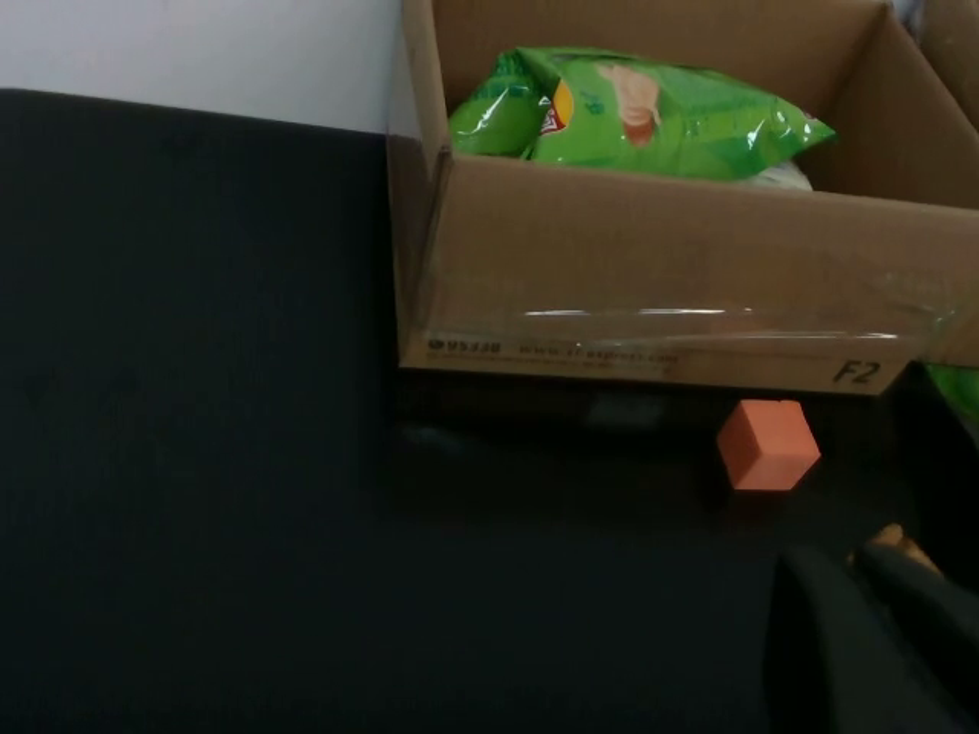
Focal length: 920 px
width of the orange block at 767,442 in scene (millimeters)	53
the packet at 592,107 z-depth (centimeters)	45.5
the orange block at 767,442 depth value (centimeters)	50.7
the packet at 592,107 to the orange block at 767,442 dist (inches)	8.0
